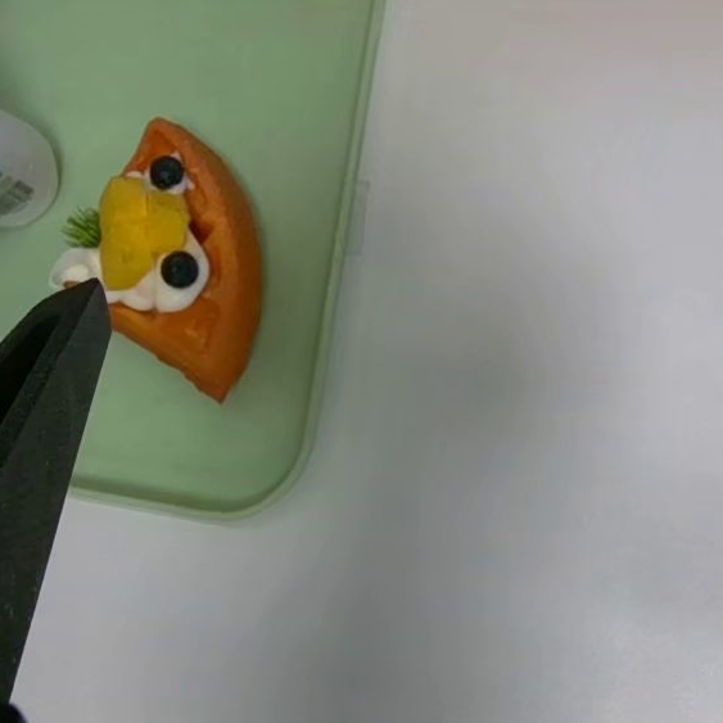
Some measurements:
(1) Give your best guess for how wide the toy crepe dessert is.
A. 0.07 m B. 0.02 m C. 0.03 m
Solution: A.
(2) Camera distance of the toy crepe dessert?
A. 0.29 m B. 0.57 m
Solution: A.
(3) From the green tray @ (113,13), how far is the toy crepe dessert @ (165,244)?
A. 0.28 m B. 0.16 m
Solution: B.
